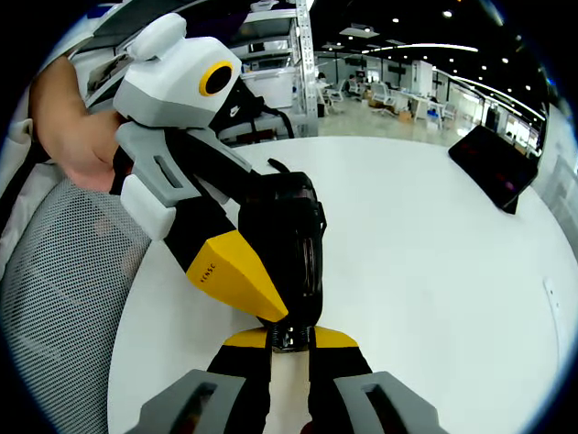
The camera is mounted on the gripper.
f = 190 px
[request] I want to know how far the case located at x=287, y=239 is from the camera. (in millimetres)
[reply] 108
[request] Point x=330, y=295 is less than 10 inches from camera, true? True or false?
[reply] true
